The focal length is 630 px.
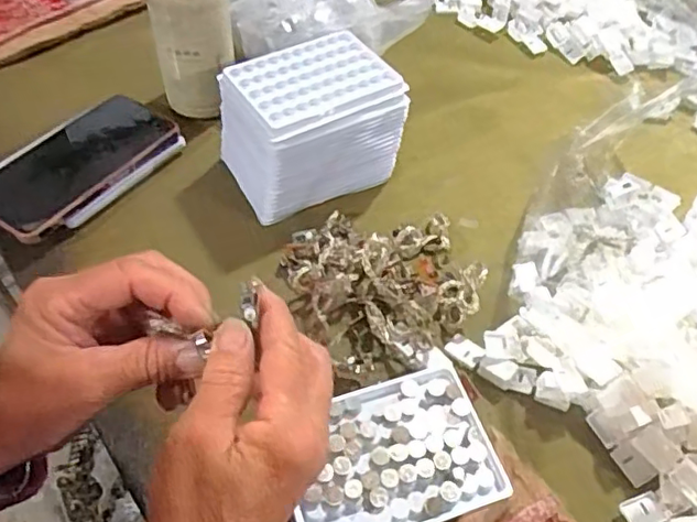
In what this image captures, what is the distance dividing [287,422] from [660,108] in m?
0.587

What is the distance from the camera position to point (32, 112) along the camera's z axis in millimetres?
680

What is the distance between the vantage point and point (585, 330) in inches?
18.37

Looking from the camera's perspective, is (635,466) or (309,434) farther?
(635,466)

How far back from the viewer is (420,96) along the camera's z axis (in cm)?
67.6

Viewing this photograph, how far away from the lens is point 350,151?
540mm

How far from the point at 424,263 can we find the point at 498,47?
0.363 m

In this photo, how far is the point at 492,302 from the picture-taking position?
0.515m

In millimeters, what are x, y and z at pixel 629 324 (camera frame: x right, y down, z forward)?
(210, 47, 465)

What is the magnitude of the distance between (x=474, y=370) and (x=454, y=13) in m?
0.488

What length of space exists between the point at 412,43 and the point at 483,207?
0.251 meters

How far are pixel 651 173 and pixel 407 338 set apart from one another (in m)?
0.322

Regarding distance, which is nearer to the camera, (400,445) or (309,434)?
(309,434)

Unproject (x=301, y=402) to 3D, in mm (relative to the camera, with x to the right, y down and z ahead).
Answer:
(-22, 66, 294)

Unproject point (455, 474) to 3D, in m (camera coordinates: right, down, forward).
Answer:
(0.067, 0.133, 0.390)

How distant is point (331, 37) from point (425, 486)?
1.257 ft

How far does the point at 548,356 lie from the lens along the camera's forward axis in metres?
0.461

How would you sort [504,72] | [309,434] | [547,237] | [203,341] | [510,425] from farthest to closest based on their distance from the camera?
[504,72]
[547,237]
[510,425]
[203,341]
[309,434]

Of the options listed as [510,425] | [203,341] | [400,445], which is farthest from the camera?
[510,425]

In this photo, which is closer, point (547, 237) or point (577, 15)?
point (547, 237)

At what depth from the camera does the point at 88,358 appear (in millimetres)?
316

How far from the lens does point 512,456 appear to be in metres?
0.421

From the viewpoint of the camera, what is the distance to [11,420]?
0.310 metres
